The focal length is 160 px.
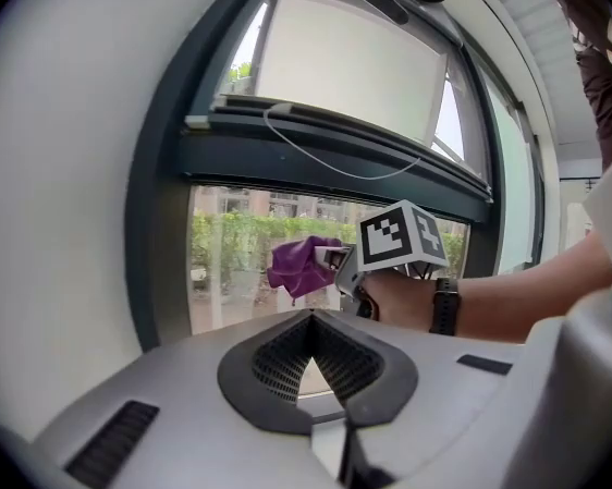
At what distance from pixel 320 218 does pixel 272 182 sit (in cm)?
13.1

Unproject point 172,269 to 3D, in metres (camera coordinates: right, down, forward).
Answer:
(-0.213, 0.043, 0.224)

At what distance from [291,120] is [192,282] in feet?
1.140

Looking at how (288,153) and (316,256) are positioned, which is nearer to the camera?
(288,153)

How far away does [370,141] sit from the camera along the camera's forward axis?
22.9 centimetres

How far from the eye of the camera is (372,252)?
15.7 centimetres

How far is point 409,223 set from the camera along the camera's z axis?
142mm

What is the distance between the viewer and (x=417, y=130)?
0.525 meters

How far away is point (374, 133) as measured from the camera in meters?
0.231

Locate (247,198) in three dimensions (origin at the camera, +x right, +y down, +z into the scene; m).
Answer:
(-0.115, -0.089, 0.307)

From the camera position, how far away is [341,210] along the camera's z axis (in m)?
0.353

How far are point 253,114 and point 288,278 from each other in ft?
0.908

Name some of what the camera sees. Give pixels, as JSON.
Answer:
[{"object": "clear window glass", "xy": [227, 271]}, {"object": "white marker cube", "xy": [400, 241]}]

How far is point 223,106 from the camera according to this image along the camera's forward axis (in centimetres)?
17.4

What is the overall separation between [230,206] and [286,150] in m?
0.160

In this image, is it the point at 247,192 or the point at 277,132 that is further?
the point at 247,192

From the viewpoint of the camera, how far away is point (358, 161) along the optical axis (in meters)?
0.247
